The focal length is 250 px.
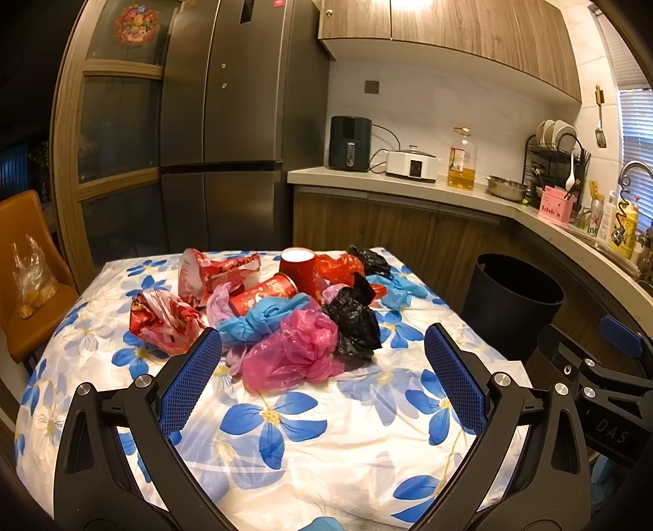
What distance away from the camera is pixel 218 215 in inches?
40.64

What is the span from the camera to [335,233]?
1066 mm

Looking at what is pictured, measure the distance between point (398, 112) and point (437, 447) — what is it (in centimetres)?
154.8

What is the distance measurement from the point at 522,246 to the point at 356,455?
95.2cm

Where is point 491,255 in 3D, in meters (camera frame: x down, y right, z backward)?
(-0.011, 0.391, -0.487)

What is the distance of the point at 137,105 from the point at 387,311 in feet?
4.827

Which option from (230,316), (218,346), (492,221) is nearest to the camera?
(218,346)

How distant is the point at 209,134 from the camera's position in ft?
2.918

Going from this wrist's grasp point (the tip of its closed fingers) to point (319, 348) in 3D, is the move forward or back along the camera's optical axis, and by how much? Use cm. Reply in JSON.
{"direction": "forward", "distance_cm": 11.3}

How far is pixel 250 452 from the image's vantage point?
17.0 cm

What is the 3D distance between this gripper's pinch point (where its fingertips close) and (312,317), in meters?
0.127

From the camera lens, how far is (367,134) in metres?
1.191

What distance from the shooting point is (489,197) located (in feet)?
3.094

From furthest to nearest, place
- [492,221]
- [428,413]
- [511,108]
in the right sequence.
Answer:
1. [511,108]
2. [492,221]
3. [428,413]

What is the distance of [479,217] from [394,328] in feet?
2.582

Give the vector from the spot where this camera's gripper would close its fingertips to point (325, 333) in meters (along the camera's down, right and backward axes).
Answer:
(0.041, 0.002, -0.121)

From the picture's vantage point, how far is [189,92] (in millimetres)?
829

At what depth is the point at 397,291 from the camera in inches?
15.67

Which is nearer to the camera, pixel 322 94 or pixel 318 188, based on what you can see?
pixel 318 188

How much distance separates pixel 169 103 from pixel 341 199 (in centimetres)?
99.9

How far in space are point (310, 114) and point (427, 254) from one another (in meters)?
0.886

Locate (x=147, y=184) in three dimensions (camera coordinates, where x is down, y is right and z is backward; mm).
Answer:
(-408, -939, -1043)

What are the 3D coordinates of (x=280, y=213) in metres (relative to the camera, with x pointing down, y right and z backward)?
(-0.197, -0.181, -1.023)

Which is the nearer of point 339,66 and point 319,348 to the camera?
point 319,348

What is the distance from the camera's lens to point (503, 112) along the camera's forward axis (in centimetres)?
103.6

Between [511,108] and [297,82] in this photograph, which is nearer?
[297,82]

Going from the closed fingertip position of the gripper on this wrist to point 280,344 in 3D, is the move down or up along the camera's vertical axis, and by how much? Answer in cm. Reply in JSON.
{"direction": "down", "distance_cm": 5.1}
